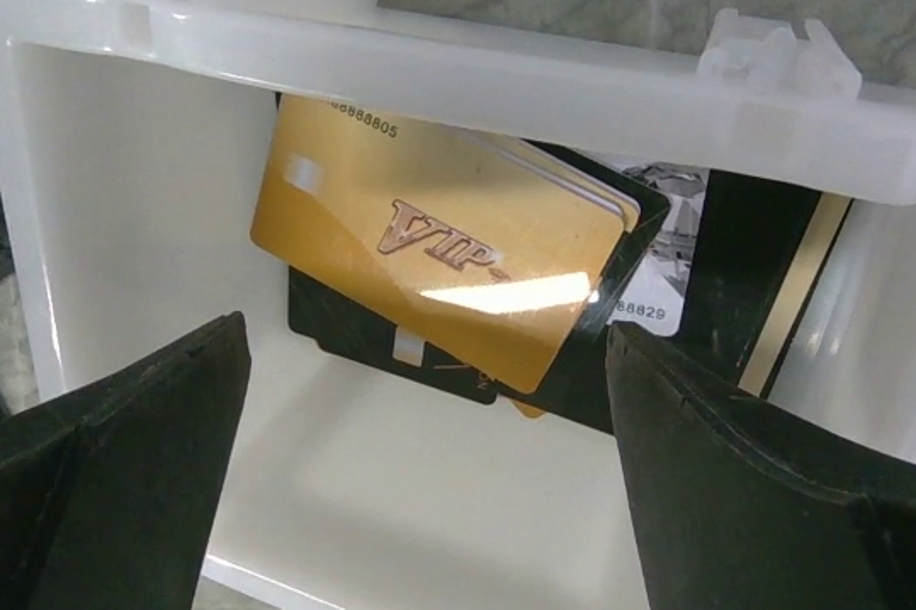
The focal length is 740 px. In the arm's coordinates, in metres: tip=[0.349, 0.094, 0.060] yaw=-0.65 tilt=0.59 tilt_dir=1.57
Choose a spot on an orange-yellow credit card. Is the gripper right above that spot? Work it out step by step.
Orange-yellow credit card: pixel (405, 211)
Where the gripper would land: (484, 263)
Error right in the picture ≈ -0.021 m
Error up in the picture ≈ 0.011 m
Picture right, in the arm's axes = (cos(yaw), sin(yaw)) = (cos(-0.65), sin(-0.65)) = (0.796, -0.605)
Picture up, in the arm's axes = (-sin(yaw), cos(yaw)) = (0.605, 0.796)
Move = error right × picture right + error up × picture up = -0.021 × (0.796, -0.605) + 0.011 × (0.605, 0.796) = (-0.010, 0.021) m
Target = tip + move = (0.349, 0.094) + (-0.010, 0.021) = (0.339, 0.115) m
Distance to move = √((-0.010)² + 0.021²) = 0.023 m
Lined up (within 0.02 m)? 0.023 ≥ 0.02, so no
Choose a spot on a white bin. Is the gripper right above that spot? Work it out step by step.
White bin: pixel (420, 525)
Where the gripper would land: (484, 263)
Error right in the picture ≈ -0.006 m
Error up in the picture ≈ -0.062 m
Picture right, in the arm's axes = (cos(yaw), sin(yaw)) = (cos(-0.65), sin(-0.65)) = (0.796, -0.605)
Picture up, in the arm's axes = (-sin(yaw), cos(yaw)) = (0.605, 0.796)
Move = error right × picture right + error up × picture up = -0.006 × (0.796, -0.605) + (-0.062) × (0.605, 0.796) = (-0.042, -0.046) m
Target = tip + move = (0.349, 0.094) + (-0.042, -0.046) = (0.307, 0.048) m
Distance to move = √((-0.042)² + (-0.046)²) = 0.062 m
Lined up (within 0.02 m)? 0.062 ≥ 0.02, so no
